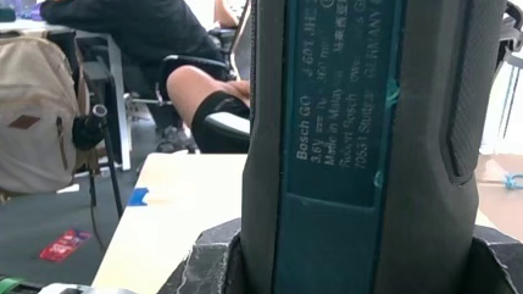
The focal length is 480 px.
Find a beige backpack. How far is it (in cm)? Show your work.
Pixel: (9, 116)
Endpoints: (9, 38), (21, 194)
Size in the image = √((21 − 9)² + (194 − 38)²) = 156 px
Physical size ≈ 39.9 cm
Distance = focal length × physical size ÷ size in the image = 480 × 39.9 ÷ 156 = 122.8 cm
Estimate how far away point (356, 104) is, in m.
0.061
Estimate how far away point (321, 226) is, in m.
0.067
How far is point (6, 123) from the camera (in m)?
1.130
